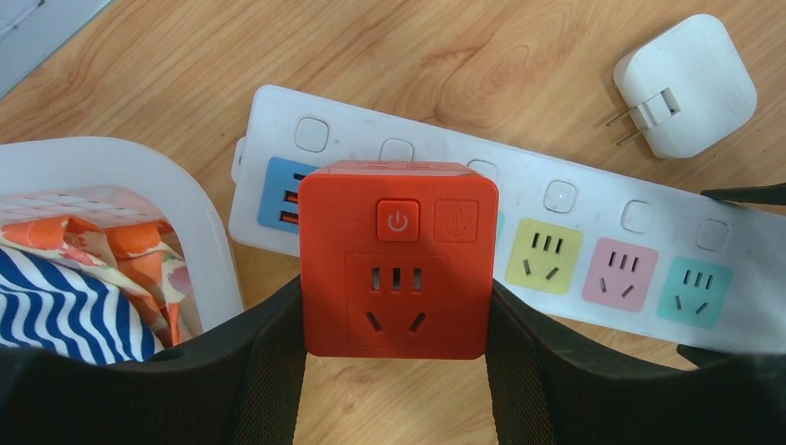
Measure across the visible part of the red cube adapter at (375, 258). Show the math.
Actual size ~ 5.6 cm
Edge pixels: (300, 257), (492, 261)
Size in the image = sqrt((492 - 300)**2 + (261 - 257)**2) = 192 px
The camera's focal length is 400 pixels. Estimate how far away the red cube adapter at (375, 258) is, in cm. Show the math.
Depth = focal length * actual size / size in the image = 400 * 5.6 / 192 = 11.7 cm
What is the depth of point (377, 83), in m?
0.217
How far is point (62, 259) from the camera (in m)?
0.157
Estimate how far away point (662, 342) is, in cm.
24.1
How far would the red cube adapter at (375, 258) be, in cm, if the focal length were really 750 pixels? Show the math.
Depth = focal length * actual size / size in the image = 750 * 5.6 / 192 = 21.9 cm
